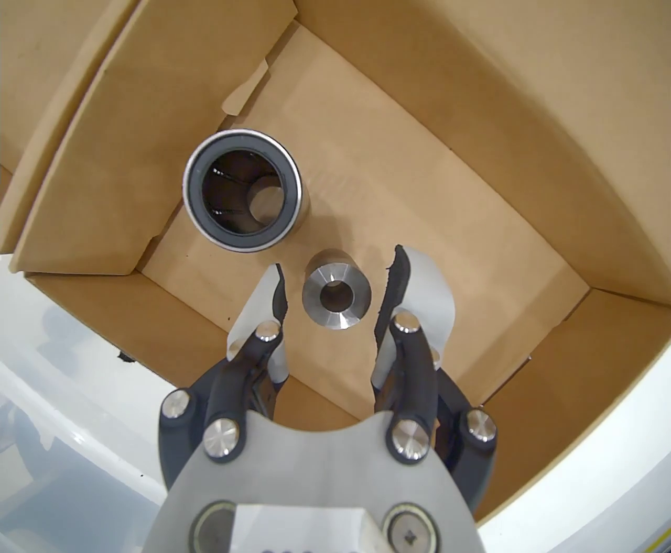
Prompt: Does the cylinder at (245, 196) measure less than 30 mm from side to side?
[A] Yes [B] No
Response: B

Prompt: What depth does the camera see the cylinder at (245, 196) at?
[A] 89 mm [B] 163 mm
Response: B

